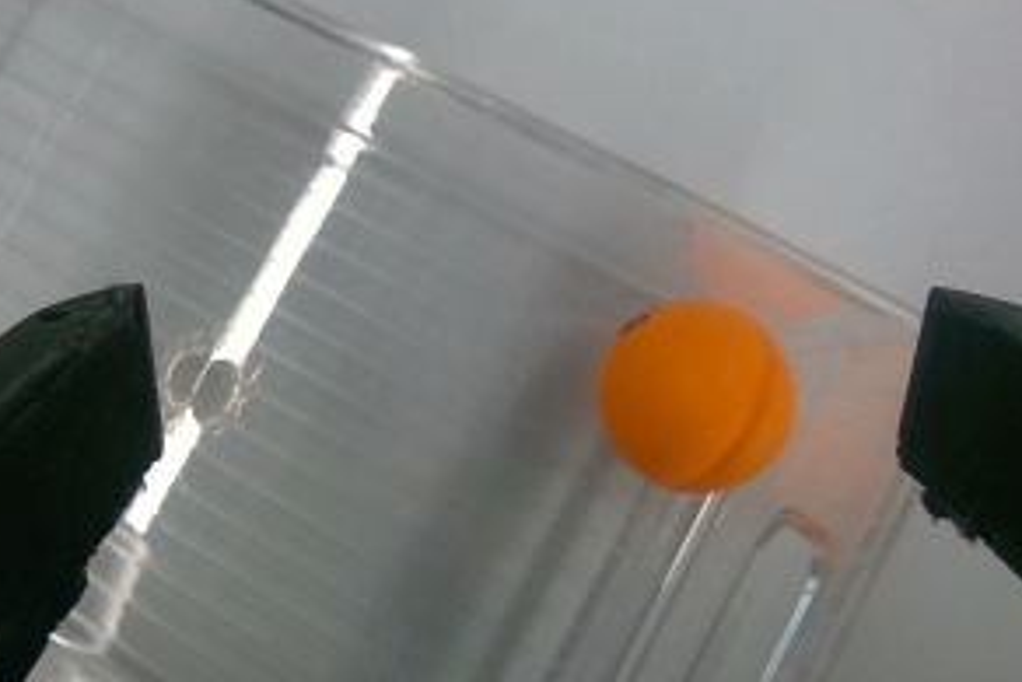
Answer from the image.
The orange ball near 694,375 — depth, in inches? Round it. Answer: The orange ball near 694,375 is at a depth of 6 inches.
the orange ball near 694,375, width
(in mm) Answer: A gripper closing on the orange ball near 694,375 needs an opening of about 37 millimetres.
